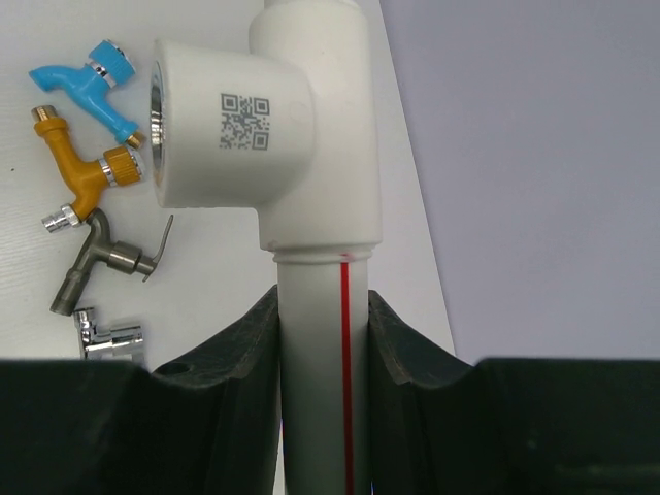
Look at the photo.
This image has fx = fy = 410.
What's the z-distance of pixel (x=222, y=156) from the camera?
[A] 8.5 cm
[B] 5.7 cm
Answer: [A] 8.5 cm
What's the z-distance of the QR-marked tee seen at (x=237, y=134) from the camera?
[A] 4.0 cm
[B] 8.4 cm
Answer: [B] 8.4 cm
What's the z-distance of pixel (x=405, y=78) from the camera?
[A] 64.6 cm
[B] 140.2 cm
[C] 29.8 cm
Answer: [A] 64.6 cm
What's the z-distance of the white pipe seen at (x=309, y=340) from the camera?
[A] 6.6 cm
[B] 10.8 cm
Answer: [B] 10.8 cm
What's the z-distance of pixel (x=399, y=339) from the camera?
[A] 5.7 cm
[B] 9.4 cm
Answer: [B] 9.4 cm
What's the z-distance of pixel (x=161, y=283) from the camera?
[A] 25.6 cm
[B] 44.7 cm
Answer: [B] 44.7 cm
